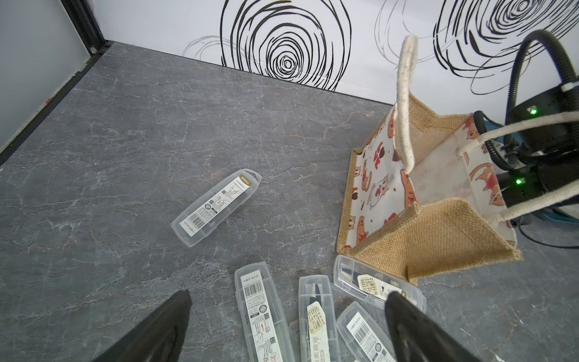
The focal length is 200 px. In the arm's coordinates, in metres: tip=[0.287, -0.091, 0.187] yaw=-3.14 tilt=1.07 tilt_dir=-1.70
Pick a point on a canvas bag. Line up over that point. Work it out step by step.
Canvas bag: at (447, 233)
Going straight down, the gripper lands at: (252, 314)
Offset right in the image ≈ 0.212 m
Offset up in the image ≈ 0.075 m
Image right, in the arm's axes = (cos(yaw), sin(yaw)) = (cos(-3.14), sin(-3.14)) = (-1.000, -0.002)
Image up, in the arm's axes = (-sin(yaw), cos(yaw)) = (0.002, -1.000)
Move = offset right × image right + offset up × image up = 0.212 × (-1.000, -0.002) + 0.075 × (0.002, -1.000) = (-0.212, -0.075) m
Target = tip + move = (0.287, -0.091) + (-0.212, -0.075) = (0.075, -0.166) m
Distance to move = √((-0.212)² + (-0.075)²) = 0.225 m
Lined up before moving (within 0.02 m)? 0.225 ≥ 0.02, so no
